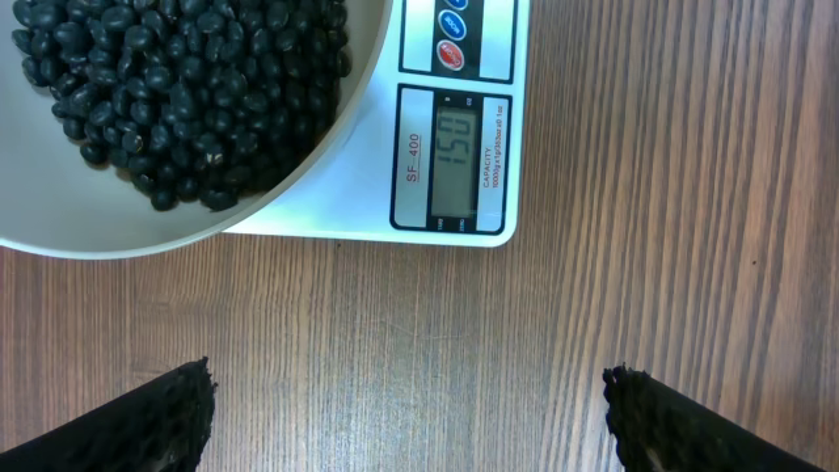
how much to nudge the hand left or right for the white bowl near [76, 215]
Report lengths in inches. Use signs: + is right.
-4.6
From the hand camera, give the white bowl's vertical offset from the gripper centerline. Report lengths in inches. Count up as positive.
+0.6
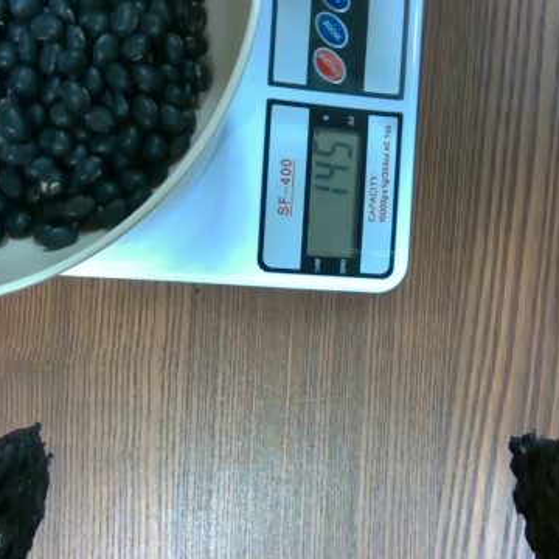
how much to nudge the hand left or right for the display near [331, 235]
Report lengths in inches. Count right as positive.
+0.6
